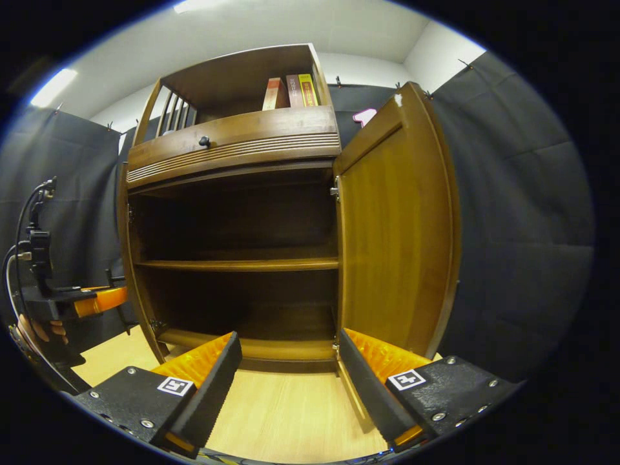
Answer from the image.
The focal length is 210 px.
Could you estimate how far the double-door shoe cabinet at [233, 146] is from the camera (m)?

0.400 m

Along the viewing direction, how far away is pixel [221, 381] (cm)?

8.0 cm

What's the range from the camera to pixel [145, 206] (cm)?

48.0 cm

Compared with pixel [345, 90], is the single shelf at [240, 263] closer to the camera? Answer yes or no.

yes

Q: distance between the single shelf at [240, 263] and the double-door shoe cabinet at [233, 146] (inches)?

12.1 in

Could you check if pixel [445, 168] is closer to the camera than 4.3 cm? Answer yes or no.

no

